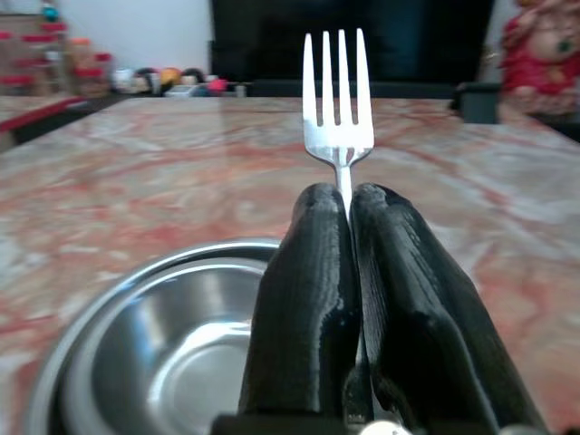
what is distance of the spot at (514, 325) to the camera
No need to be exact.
24 cm.
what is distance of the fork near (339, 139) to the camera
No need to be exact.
12 cm.
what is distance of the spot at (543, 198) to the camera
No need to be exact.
40 cm.
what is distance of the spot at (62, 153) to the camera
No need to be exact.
55 cm.
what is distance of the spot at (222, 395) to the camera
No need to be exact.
19 cm.
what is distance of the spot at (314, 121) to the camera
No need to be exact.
13 cm.
